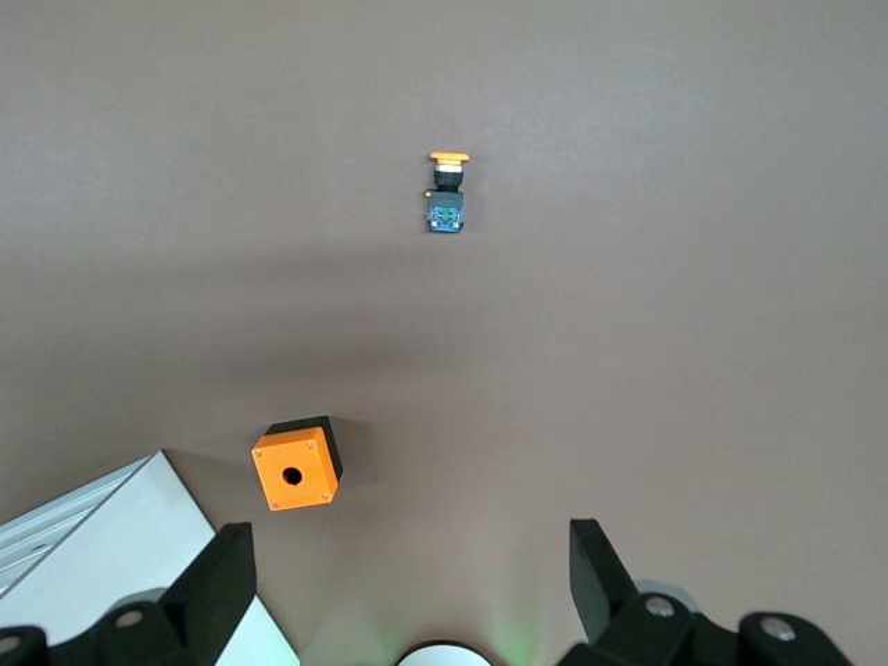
> vertical offset, wrist-cam image, gripper line to the button at (447,194)
15.4 centimetres up
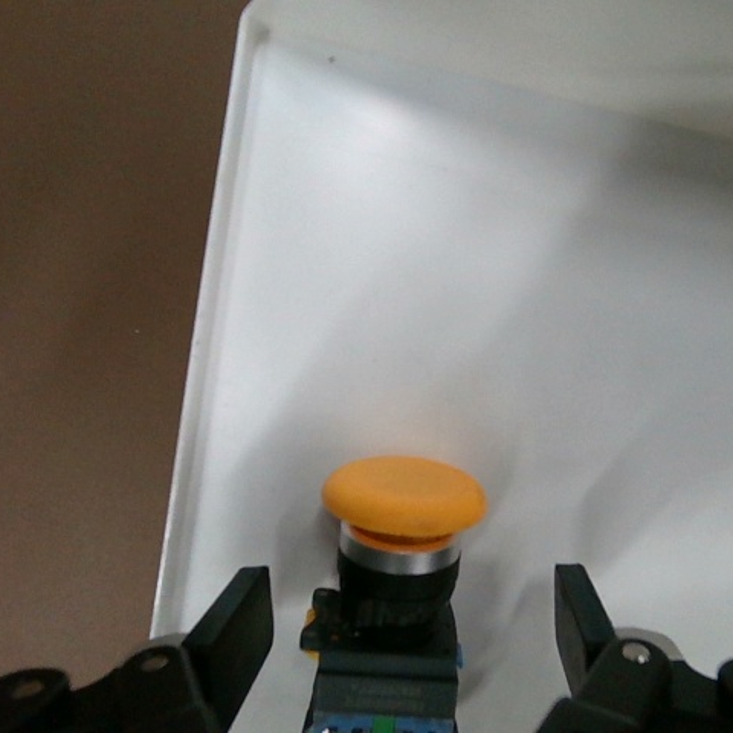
> vertical offset, wrist-cam image, gripper line to the button at (402,527)
3.0 centimetres up
